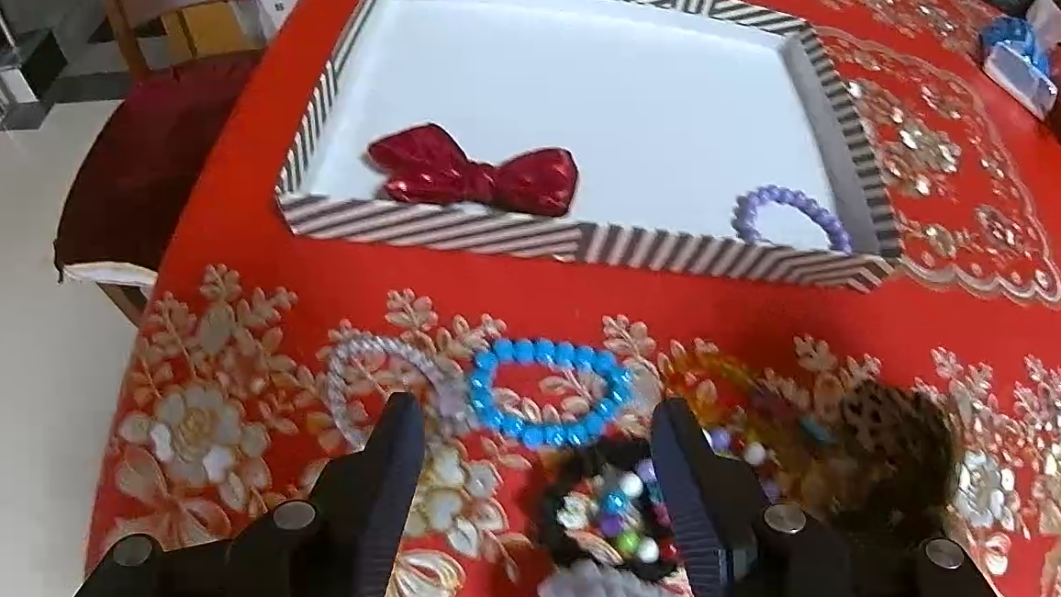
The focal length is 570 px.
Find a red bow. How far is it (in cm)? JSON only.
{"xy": [428, 166], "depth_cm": 28.1}
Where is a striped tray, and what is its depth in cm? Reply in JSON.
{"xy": [452, 46], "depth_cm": 36.3}
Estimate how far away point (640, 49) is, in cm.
38.1
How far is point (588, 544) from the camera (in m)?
0.216
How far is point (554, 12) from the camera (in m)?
0.393
